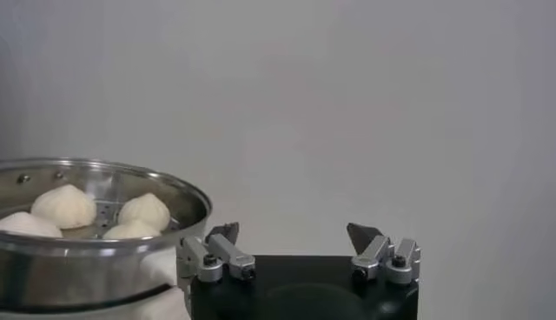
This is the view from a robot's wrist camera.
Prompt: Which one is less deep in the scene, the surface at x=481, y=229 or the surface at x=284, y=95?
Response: The nearer one is the surface at x=481, y=229.

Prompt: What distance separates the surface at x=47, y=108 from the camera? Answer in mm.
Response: The depth is 901 millimetres.

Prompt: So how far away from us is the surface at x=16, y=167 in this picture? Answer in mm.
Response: Its depth is about 401 millimetres.

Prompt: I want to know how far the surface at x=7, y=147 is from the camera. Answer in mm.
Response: Maybe 1015 millimetres.

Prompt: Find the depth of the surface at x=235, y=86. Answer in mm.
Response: The camera is 636 millimetres from the surface at x=235, y=86.

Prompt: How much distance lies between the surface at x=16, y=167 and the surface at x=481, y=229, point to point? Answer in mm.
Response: Approximately 711 millimetres.

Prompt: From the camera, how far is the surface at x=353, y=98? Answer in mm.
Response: Estimated at 532 millimetres.

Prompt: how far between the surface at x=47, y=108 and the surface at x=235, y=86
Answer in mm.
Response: I get 691 millimetres.

